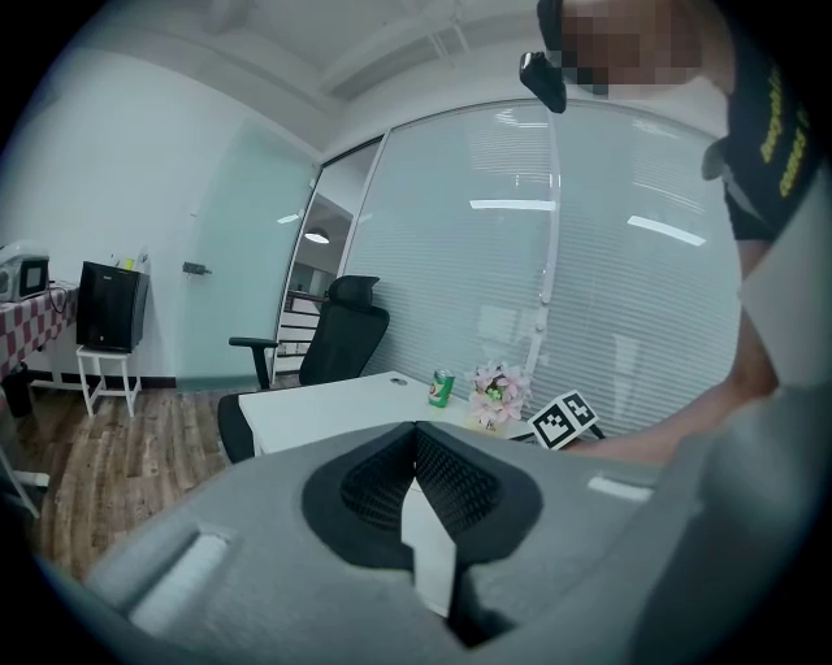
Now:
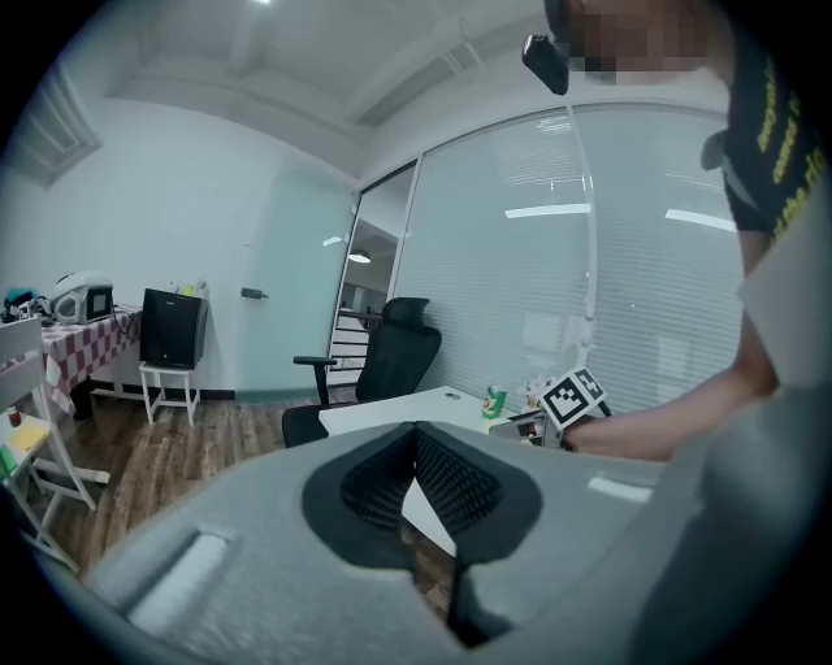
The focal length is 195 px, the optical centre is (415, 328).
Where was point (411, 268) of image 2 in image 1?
[365, 248]
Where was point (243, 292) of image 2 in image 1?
[185, 267]
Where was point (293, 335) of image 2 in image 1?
[236, 317]
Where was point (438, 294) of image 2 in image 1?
[391, 276]
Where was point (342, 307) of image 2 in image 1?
[296, 289]
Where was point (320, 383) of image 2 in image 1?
[259, 367]
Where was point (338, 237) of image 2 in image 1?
[296, 214]
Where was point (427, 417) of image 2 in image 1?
[364, 404]
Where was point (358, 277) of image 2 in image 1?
[315, 259]
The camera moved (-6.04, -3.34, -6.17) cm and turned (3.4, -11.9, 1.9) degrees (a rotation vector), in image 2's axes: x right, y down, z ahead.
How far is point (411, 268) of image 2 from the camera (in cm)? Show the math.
Same point in image 1: (365, 248)
Lens distortion: small
With the camera's turn undone = (365, 248) rotated by (-3.4, 11.9, -1.9) degrees = (405, 264)
Parallax in x = 405 − 411 = -6 px, too small to triangulate
Depth ≈ 124.2 cm
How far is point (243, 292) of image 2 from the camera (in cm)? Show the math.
Same point in image 1: (185, 267)
Lens distortion: too large to triangulate
Depth ≈ 133.0 cm
